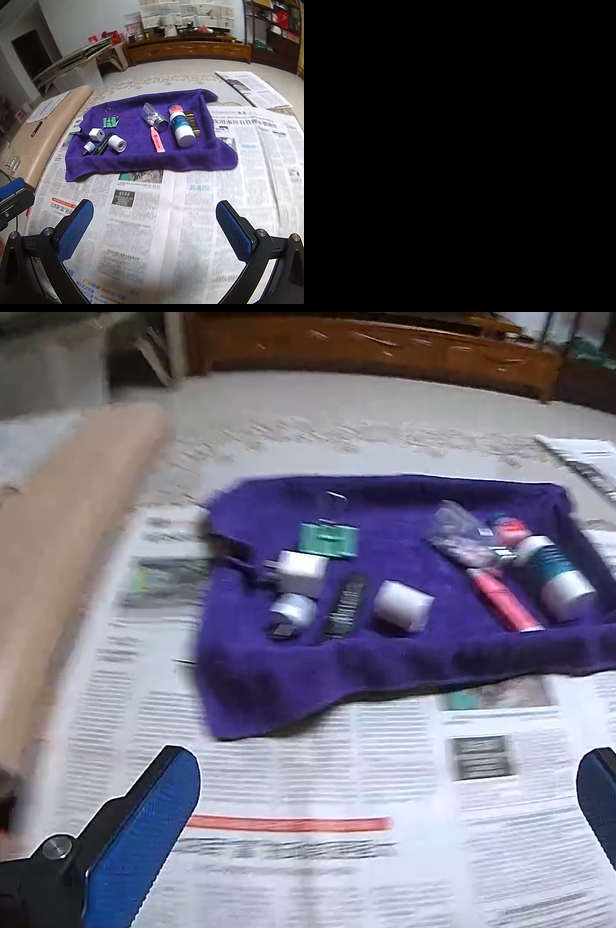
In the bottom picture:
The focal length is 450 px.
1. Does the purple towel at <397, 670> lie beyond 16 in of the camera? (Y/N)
N
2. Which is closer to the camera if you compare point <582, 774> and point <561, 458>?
Point <582, 774>
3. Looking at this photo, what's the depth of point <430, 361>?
71.2 in
